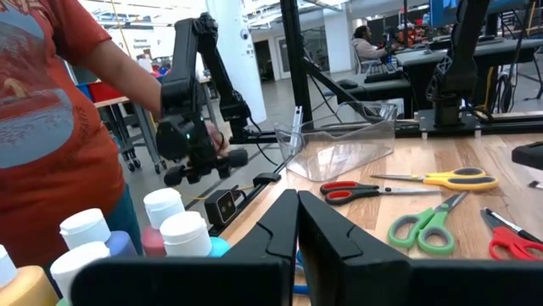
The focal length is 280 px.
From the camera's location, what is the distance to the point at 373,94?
1.193m

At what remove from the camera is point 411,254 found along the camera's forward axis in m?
0.334

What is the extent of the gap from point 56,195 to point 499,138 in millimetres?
864

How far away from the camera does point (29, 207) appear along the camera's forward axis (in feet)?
1.292

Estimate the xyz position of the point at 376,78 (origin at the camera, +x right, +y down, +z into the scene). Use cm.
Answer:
(48.8, -35.3, 128.2)

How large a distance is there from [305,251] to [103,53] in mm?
588

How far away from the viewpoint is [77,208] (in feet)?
1.465

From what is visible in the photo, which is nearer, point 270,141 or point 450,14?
point 270,141

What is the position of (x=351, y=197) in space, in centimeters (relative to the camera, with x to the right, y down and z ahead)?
(13.7, 7.4, 47.3)

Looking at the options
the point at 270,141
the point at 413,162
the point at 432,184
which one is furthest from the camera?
the point at 270,141

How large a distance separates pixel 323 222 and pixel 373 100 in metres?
1.223

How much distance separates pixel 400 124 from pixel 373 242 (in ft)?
2.582

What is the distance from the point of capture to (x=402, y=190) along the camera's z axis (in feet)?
1.565

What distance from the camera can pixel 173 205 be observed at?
8.51 inches

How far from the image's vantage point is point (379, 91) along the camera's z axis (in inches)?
46.36

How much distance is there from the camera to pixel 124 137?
121.72 inches

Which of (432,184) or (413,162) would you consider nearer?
(432,184)

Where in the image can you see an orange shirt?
(50, 127)
